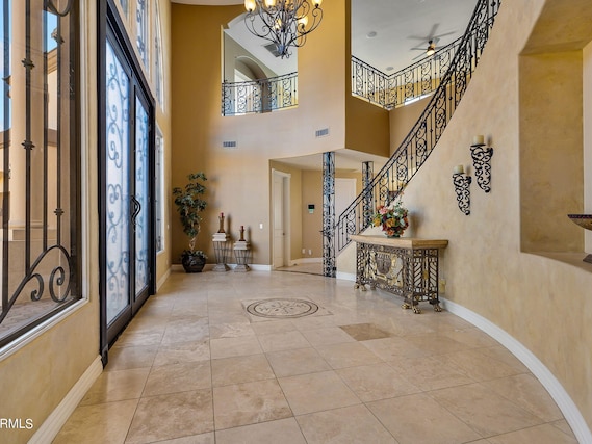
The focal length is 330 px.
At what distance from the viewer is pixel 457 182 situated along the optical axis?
4.04m

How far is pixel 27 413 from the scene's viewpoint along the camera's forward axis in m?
1.59

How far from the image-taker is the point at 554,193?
2.97 metres

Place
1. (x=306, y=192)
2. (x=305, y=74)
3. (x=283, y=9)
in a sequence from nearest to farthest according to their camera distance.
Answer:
(x=283, y=9)
(x=305, y=74)
(x=306, y=192)

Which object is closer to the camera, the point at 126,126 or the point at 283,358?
the point at 283,358

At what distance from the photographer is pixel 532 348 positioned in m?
2.69

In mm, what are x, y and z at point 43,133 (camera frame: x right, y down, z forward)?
(-1536, -537, 1981)

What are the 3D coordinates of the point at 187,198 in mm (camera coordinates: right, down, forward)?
(-2623, -579, 7950)

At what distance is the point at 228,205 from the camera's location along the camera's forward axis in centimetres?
845

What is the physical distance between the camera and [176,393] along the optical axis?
230 cm

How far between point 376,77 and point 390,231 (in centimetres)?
547

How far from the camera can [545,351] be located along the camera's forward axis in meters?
2.45

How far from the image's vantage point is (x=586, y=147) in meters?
2.89

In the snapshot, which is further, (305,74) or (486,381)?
(305,74)

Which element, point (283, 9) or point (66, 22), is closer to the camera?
point (66, 22)

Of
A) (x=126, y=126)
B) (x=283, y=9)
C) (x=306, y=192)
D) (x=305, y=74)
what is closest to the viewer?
(x=126, y=126)

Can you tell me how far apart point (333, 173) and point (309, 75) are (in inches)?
92.4

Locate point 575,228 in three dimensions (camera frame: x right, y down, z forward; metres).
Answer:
(2.49, 0.06, 2.97)

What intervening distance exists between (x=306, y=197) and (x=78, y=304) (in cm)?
812

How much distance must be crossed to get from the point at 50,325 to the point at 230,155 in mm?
7026

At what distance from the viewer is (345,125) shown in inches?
277

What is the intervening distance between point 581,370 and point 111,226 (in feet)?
13.0

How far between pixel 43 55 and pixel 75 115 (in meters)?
0.47
